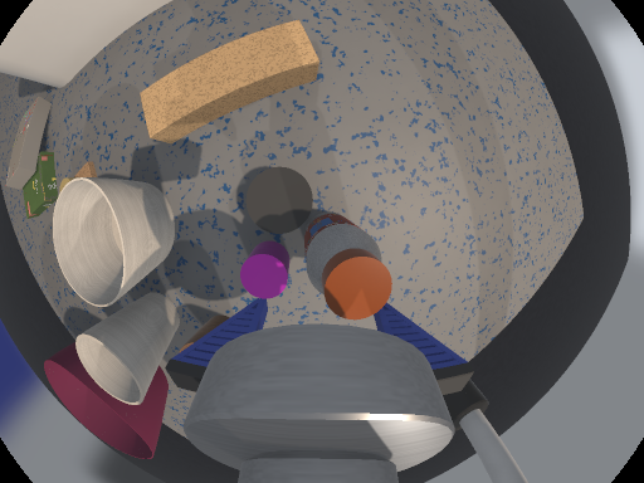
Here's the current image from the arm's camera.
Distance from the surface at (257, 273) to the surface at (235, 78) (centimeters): 14
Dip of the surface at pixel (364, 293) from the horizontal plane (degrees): 0
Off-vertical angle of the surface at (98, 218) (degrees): 5
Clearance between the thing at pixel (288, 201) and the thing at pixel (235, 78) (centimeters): 6
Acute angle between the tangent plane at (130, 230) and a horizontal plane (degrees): 88
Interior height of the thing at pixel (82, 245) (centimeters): 8
